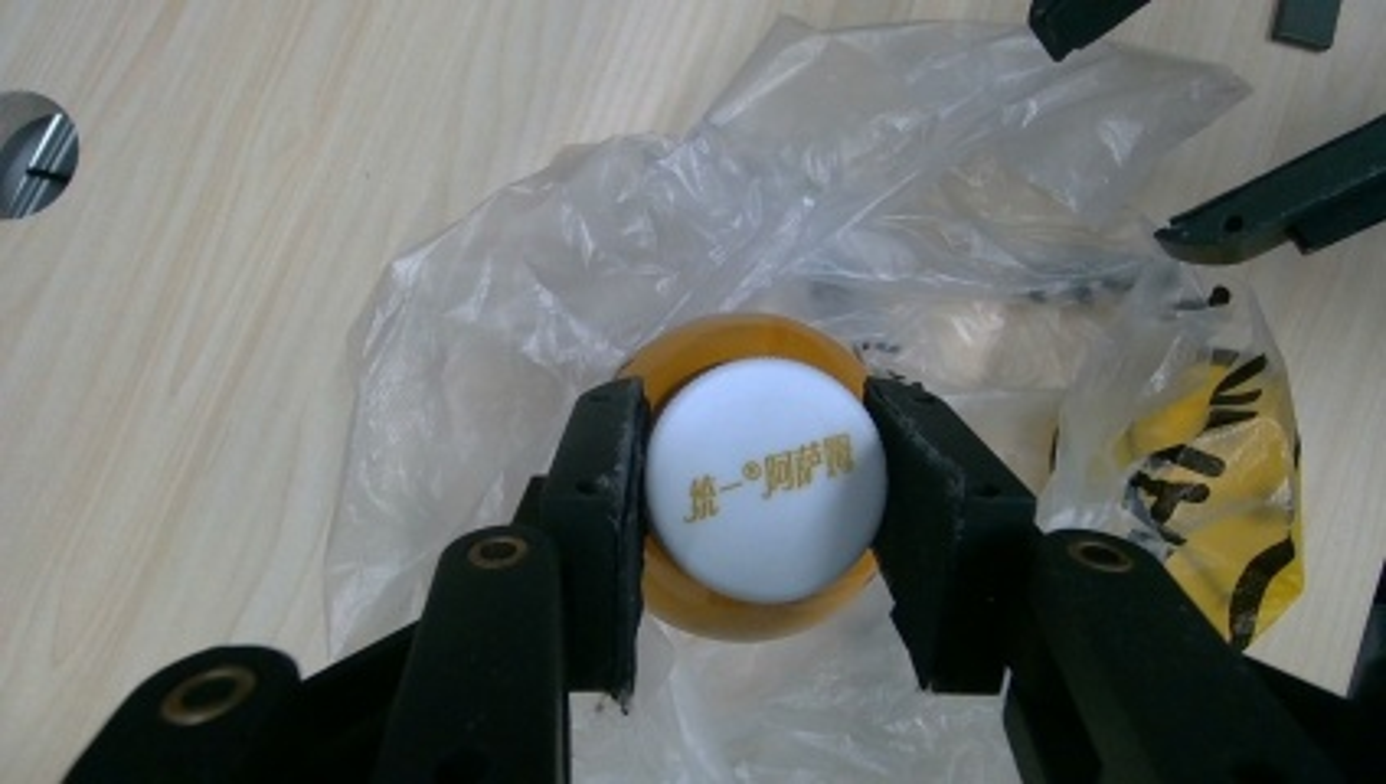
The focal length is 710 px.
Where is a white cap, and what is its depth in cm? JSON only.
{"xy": [766, 455], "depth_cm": 9.0}
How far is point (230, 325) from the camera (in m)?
0.256
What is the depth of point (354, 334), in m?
0.255
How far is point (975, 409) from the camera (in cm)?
22.9
